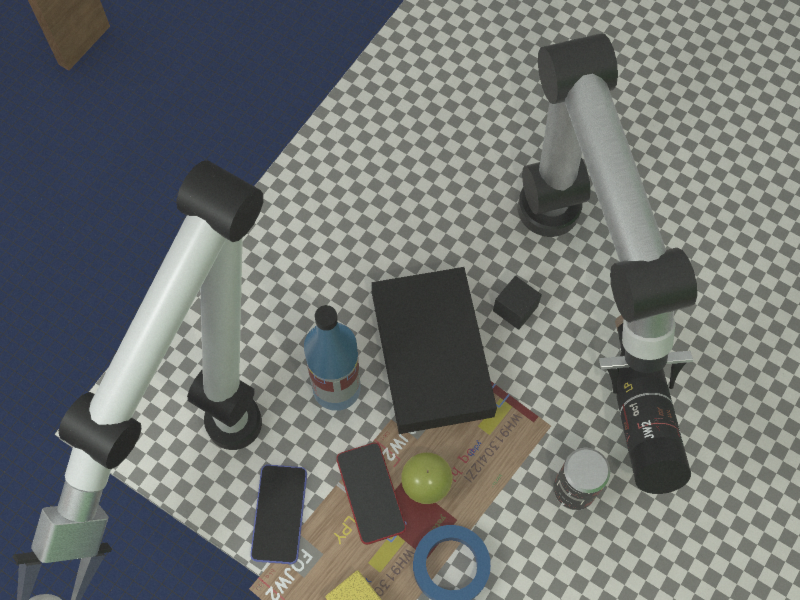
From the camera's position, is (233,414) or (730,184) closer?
(233,414)

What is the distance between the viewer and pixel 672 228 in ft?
6.023

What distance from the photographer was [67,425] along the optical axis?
1.282 meters

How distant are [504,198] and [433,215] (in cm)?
12.6

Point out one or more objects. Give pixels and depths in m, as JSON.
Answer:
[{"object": "can", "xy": [581, 478], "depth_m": 1.542}, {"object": "cube", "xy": [517, 302], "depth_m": 1.723}]

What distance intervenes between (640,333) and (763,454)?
375 millimetres

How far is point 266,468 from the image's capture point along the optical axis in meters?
1.661

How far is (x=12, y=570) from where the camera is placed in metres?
2.473

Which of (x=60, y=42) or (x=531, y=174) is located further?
(x=60, y=42)

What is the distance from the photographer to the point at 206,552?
8.173ft

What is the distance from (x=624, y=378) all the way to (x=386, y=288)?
0.402 meters

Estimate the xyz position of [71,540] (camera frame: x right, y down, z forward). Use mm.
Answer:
(-402, 294, 1332)

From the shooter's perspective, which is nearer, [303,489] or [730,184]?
[303,489]

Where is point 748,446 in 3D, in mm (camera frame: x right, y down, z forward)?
(540, 227, 1688)

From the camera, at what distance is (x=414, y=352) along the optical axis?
5.554 ft

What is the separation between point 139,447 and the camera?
168.2cm

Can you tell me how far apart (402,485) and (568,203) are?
52.3 centimetres

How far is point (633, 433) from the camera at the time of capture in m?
1.516
